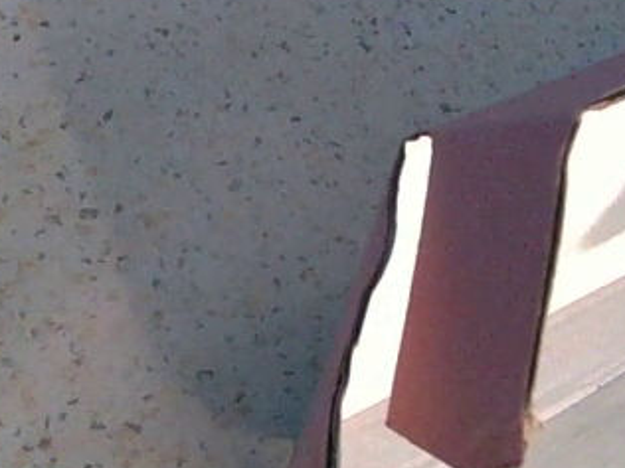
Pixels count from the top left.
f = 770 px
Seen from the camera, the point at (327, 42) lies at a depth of 9.3 in.
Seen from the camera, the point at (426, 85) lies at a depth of 9.5 in.
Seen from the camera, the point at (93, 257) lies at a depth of 7.8 in.
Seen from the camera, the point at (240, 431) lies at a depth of 7.7 in.
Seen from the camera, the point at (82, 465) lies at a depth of 7.3 in.
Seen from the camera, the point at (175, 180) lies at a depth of 8.3 in.
